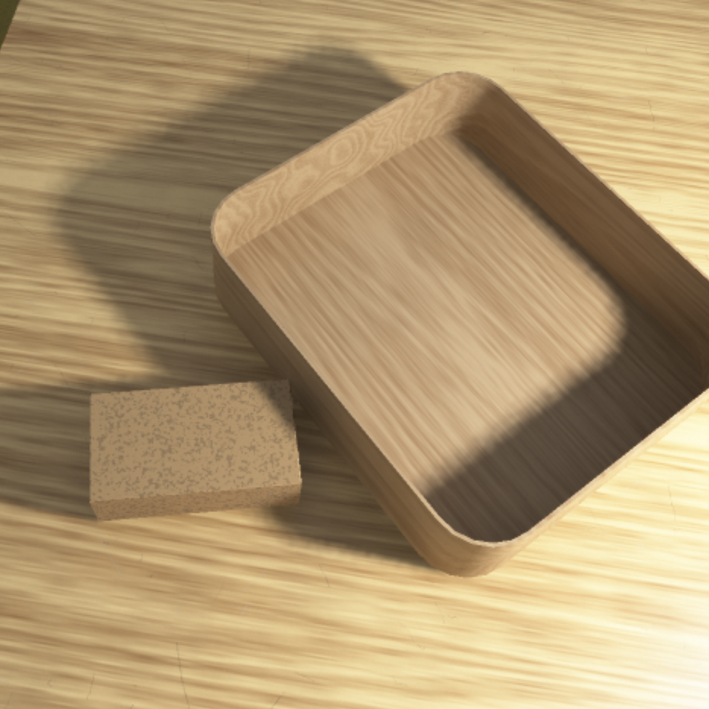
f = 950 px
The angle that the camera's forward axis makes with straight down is 27°.
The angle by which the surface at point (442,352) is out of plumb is 90°.
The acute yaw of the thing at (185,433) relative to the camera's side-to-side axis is 8°.
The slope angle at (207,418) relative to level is 0°.
